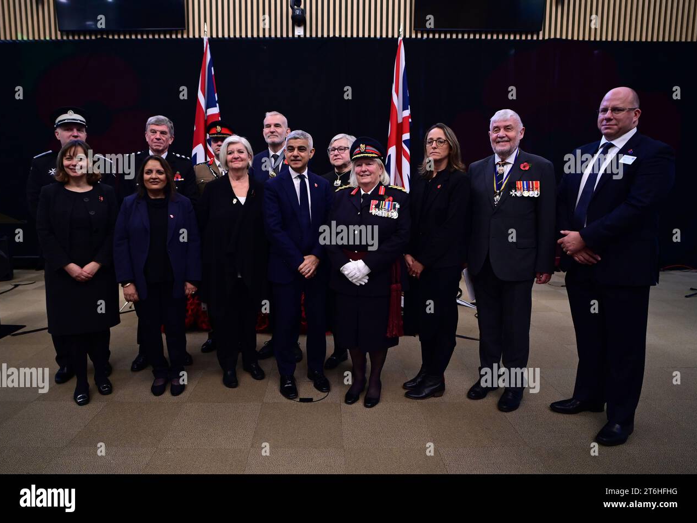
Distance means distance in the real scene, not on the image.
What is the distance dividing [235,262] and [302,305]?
128cm

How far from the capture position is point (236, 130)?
6.96 m

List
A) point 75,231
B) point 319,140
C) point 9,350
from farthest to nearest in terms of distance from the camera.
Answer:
point 319,140 → point 9,350 → point 75,231

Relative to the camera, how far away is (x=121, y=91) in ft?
22.5

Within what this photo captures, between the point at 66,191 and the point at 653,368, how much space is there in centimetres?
428

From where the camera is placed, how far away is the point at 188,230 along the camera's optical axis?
2.79 m

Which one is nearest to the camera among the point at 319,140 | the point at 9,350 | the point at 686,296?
the point at 9,350

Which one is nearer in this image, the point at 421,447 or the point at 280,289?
the point at 421,447

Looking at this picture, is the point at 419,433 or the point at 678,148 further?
the point at 678,148

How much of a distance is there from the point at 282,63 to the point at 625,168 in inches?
227

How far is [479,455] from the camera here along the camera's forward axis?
2.16 m

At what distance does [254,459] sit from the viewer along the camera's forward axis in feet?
6.86

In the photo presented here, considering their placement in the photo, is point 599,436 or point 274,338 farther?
point 274,338

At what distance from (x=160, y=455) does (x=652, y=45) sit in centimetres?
888

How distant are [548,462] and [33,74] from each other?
8.58 metres

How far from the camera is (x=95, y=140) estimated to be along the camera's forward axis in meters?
7.03

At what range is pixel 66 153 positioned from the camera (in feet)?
8.48

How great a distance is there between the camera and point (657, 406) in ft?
8.92

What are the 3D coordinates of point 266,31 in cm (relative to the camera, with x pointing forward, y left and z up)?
(686, 129, 360)

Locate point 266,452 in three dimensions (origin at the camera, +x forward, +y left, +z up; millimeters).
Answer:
(2150, 405, -935)

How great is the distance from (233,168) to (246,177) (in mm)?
121

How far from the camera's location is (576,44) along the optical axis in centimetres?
696

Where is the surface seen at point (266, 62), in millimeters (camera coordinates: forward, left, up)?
(6742, 1262, 3059)
